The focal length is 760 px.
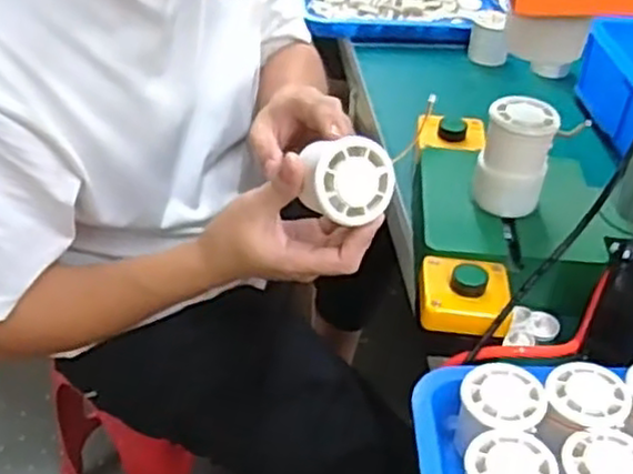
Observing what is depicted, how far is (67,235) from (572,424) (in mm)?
439

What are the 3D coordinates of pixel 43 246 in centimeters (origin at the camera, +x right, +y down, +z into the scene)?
(-22.4, 1.1, 64.4)

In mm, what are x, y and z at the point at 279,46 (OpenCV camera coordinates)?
(-38, -202, 866)

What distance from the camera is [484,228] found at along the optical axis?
64.5 cm

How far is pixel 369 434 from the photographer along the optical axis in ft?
2.467

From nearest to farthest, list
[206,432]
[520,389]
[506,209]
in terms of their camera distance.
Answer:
[520,389], [506,209], [206,432]

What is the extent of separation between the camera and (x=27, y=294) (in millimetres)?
637

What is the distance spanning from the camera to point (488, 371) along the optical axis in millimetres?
509

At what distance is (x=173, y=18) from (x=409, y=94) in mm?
400

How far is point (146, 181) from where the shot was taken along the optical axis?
27.92 inches

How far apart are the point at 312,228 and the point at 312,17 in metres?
0.568

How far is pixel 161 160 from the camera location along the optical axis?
73.0cm

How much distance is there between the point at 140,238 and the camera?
763 mm

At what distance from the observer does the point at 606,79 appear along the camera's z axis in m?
0.896

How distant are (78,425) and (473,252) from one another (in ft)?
3.049

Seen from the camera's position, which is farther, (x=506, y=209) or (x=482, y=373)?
(x=506, y=209)

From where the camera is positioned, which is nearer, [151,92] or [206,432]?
[151,92]

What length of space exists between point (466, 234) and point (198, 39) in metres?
0.307

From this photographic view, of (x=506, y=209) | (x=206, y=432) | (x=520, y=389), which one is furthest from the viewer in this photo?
(x=206, y=432)

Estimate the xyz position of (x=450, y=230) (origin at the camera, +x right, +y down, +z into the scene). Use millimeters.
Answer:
(113, -4, 639)

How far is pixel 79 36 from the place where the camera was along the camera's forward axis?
0.611 m

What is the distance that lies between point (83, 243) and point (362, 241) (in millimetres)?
324
